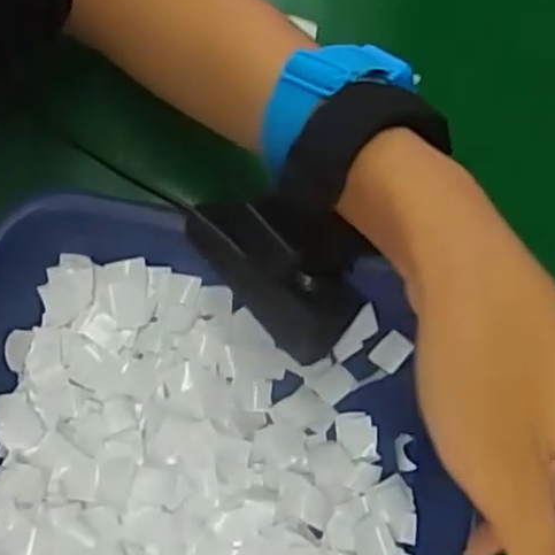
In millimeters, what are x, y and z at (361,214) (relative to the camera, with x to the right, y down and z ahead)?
(28, -21, 249)

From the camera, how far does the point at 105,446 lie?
1.140 feet

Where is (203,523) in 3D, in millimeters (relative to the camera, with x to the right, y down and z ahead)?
(-34, 115, 344)

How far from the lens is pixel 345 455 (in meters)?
0.362

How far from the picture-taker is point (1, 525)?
13.11 inches

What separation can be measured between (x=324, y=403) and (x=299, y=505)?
5.0 cm

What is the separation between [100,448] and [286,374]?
0.316 feet

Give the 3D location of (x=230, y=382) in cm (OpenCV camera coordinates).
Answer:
(-2.3, 5.2, 36.4)

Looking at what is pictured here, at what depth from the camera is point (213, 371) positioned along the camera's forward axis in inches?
14.33

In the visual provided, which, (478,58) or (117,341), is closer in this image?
(117,341)

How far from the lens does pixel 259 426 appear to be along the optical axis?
36.1cm

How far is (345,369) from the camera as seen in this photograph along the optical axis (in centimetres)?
37.3

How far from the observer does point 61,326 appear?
35.9 cm

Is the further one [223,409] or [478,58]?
[478,58]

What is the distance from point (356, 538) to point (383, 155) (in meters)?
0.206

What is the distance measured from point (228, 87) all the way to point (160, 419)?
0.522 ft

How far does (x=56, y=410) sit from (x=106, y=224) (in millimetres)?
91

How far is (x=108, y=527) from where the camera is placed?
0.341m

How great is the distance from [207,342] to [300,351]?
9.3cm

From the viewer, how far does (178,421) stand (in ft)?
1.162
